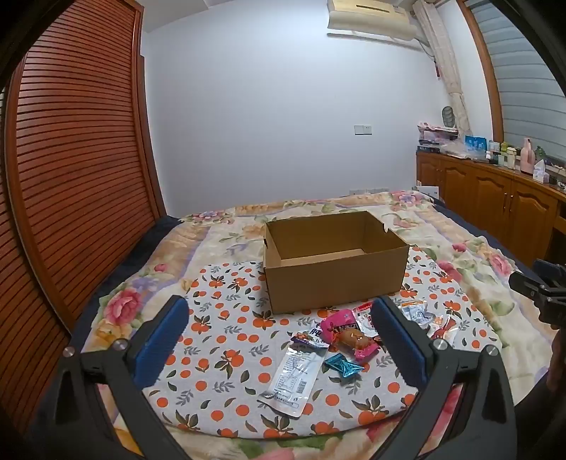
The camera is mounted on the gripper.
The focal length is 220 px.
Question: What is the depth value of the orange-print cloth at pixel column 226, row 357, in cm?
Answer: Depth: 34.9 cm.

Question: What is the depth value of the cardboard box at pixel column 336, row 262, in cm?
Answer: Depth: 40.0 cm.

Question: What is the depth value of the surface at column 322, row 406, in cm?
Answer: Depth: 24.7 cm.

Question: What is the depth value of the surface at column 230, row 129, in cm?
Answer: Depth: 171.6 cm.

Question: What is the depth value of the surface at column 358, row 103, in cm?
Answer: Depth: 163.2 cm.

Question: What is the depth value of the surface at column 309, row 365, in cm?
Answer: Depth: 30.9 cm.

